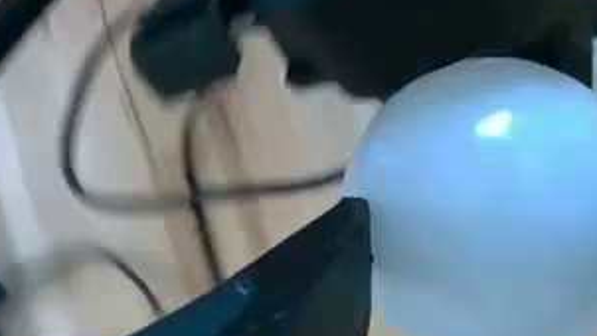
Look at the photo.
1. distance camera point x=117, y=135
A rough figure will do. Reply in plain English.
From the viewpoint of this photo, point x=117, y=135 is 36 cm away.
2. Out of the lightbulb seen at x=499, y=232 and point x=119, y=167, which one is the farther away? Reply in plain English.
From the camera's viewpoint, the farther of the lightbulb seen at x=499, y=232 and point x=119, y=167 is point x=119, y=167.
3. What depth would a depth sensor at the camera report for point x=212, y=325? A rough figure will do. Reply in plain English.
Relative to the camera, point x=212, y=325 sits at a depth of 7 cm.
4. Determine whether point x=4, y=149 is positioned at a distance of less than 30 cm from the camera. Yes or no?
no
